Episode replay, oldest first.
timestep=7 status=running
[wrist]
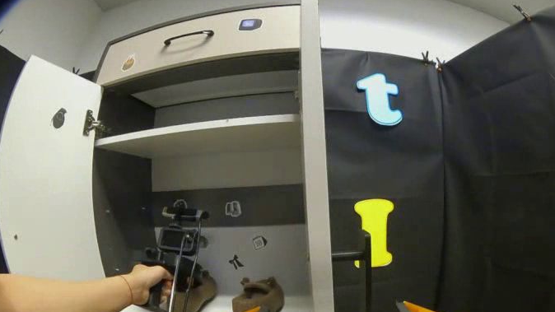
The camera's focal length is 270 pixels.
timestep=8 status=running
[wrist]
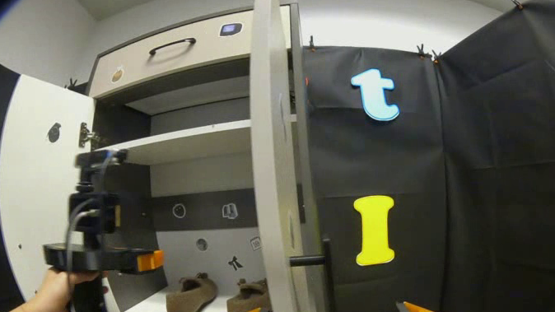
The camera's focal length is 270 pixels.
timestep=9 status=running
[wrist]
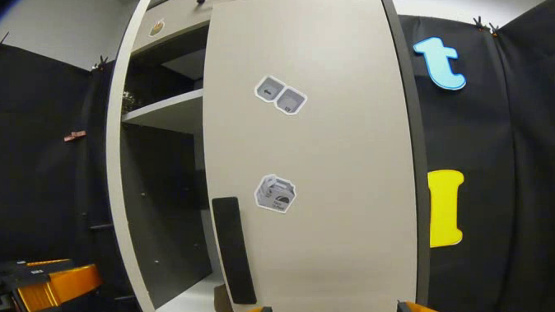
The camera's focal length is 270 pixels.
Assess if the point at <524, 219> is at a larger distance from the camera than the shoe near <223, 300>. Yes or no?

Yes.

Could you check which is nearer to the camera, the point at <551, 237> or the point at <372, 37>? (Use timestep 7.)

The point at <551, 237> is nearer the lens.

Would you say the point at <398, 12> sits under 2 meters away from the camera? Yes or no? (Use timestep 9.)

Yes.

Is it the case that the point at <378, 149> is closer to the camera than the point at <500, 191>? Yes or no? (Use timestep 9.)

Yes.

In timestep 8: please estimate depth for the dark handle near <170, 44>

The dark handle near <170, 44> sits about 0.511 meters away.

